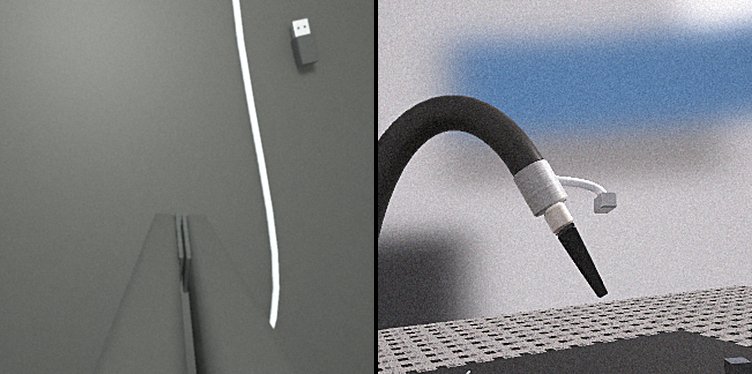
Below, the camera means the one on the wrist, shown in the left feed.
Which object, pixel (335, 162) or pixel (1, 349), has more distance to the camera?
Answer:
pixel (335, 162)
From the viewpoint of this shot, is pixel (95, 159) under 16 cm away? Answer yes or no.
Answer:
no
How far is the USB stick at (303, 43) from where the picture was taken? I need it in cm.
Answer:
28.6
